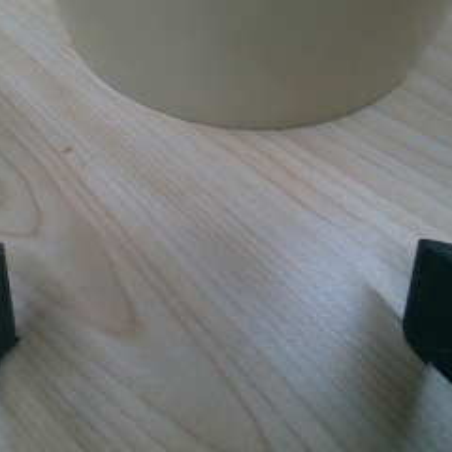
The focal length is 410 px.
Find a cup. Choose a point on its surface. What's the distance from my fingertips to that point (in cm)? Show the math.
Where the fingertips would meet: pixel (204, 249), depth: about 11.2 cm
Cup: pixel (232, 63), depth: about 10.4 cm
Ahead = object depth - fingertip depth = 10.4 - 11.2 = -0.8 cm
Right of the fingertips: about 0.6 cm
Down from the fingertips: about -4.8 cm
Straight-line distance = sqrt(ahead^2 + right^2 + down^2) = sqrt((-0.8)^2 + 0.6^2 + (-4.8)^2) = 4.9 cm
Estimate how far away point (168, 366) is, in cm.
9.2
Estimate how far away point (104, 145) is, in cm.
12.0
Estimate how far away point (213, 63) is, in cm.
10.5
